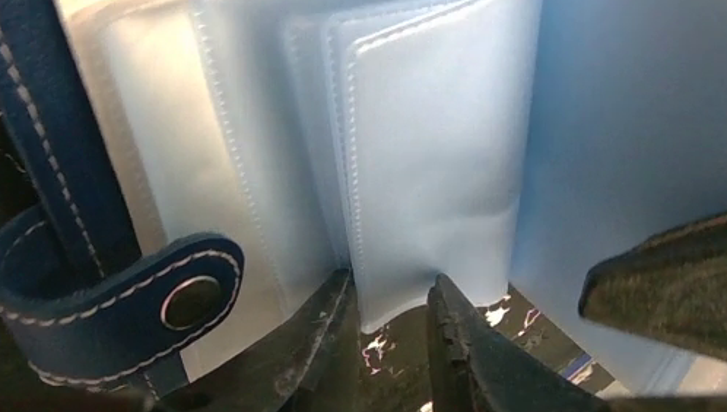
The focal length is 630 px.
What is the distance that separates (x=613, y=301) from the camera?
0.331ft

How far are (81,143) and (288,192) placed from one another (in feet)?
0.118

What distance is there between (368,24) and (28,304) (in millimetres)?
61

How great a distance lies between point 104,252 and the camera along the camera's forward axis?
101 millimetres

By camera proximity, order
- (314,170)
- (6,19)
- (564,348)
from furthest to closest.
(564,348) > (314,170) > (6,19)

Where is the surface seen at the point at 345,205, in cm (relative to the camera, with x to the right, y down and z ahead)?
(-0.3, 0.0, 11.4)

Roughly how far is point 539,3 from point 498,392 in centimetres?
6.7

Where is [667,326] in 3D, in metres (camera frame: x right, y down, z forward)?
(0.050, 0.020, 0.100)

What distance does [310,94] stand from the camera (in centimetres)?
10.2

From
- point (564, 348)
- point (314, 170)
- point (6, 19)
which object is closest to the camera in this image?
point (6, 19)

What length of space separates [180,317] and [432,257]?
5.6 centimetres

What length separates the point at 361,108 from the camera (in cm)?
9.9

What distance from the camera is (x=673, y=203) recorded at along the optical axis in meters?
0.103

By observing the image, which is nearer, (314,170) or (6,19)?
(6,19)

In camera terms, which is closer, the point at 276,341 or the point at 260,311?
the point at 276,341

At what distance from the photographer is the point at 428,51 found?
0.099 meters

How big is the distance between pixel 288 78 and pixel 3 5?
40 mm

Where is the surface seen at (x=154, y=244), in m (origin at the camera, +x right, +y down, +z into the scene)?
(-0.034, 0.006, 0.105)

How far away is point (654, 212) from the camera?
0.352ft

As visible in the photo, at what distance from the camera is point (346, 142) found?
4.03 inches

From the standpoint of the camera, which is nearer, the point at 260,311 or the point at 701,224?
the point at 701,224

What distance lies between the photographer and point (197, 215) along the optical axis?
106 millimetres
